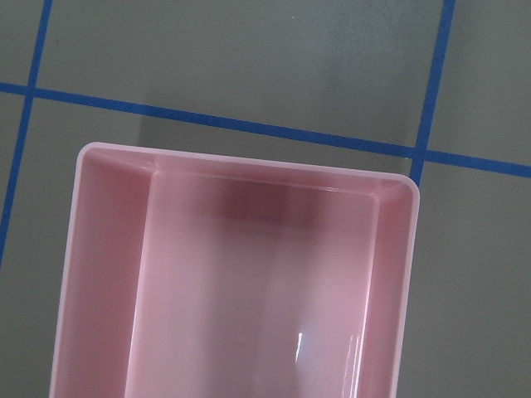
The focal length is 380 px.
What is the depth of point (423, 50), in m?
0.35
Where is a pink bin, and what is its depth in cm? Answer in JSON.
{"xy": [226, 277], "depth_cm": 37.2}
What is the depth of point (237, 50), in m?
0.38
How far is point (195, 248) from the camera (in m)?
0.38
